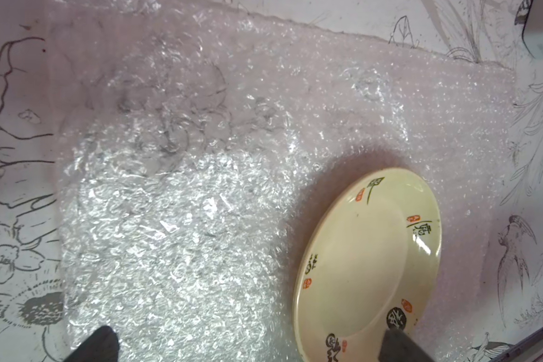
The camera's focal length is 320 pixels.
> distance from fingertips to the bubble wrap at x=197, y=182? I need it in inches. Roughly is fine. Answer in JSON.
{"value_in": 4}
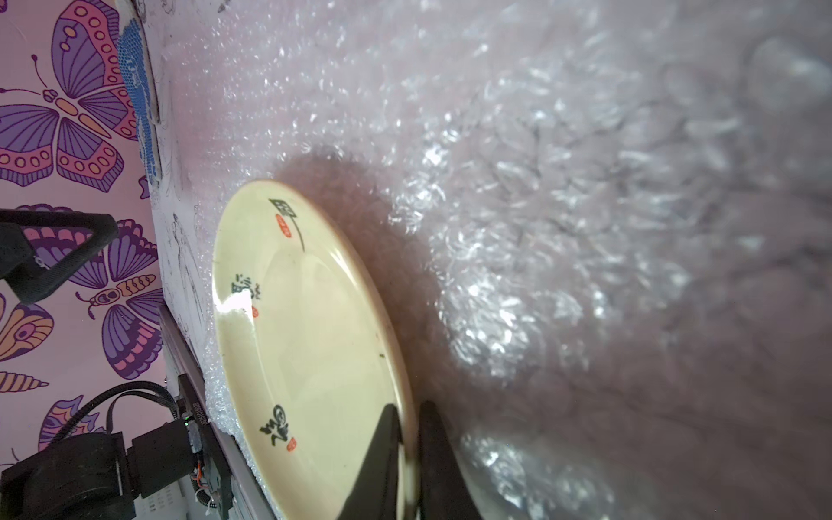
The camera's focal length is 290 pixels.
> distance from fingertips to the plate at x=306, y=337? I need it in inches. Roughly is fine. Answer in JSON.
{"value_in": 3}
